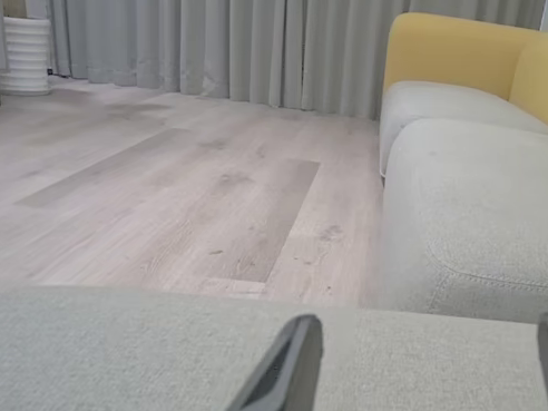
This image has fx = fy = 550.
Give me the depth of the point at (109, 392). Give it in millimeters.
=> 303
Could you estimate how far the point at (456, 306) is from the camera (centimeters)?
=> 56.2
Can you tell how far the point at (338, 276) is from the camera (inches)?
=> 51.3
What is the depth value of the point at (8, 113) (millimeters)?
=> 2749
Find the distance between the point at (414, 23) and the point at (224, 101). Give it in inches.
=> 50.7
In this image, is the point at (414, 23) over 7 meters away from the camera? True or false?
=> false
